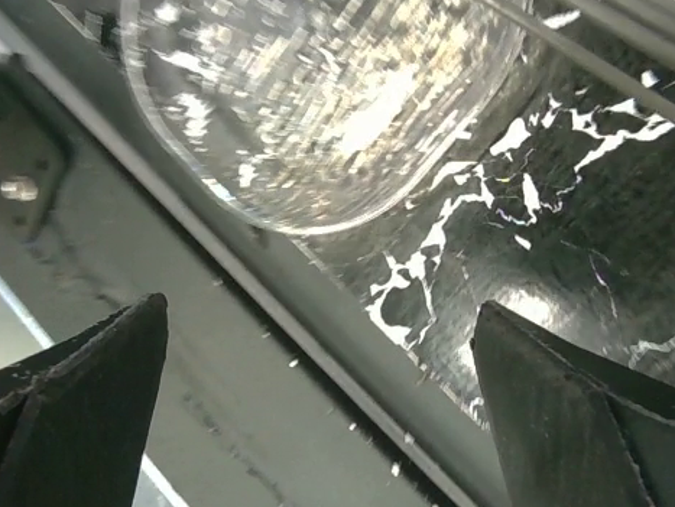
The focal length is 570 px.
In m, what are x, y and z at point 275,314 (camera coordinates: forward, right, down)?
(0.260, -0.029, 0.028)

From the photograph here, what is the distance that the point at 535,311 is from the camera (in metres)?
0.200

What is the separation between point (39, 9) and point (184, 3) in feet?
0.326

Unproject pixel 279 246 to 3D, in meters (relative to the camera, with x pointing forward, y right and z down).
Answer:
(0.247, -0.025, -0.003)

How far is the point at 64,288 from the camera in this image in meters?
0.309

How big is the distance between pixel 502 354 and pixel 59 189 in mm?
257

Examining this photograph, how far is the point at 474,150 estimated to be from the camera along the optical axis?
19.7 cm

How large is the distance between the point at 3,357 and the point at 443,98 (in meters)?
0.324

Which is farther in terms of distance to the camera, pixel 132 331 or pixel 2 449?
pixel 132 331

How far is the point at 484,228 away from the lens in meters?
0.201

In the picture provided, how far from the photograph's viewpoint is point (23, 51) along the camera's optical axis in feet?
0.980

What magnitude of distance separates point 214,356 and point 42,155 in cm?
13.9

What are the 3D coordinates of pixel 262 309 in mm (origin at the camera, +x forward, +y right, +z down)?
(260, -35, 26)

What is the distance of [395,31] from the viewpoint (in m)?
0.199

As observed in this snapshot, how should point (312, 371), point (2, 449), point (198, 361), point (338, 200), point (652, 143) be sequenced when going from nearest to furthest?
point (2, 449) < point (652, 143) < point (338, 200) < point (312, 371) < point (198, 361)

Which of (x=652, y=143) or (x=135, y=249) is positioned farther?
(x=135, y=249)

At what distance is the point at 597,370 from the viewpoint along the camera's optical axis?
0.096 m

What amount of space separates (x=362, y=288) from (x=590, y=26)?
0.121m

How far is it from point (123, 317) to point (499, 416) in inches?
3.43

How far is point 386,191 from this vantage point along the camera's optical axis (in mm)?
215

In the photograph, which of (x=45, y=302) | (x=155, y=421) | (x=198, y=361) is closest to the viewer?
(x=198, y=361)

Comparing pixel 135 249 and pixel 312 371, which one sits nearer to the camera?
pixel 312 371

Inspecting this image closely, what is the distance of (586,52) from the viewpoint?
0.175 m
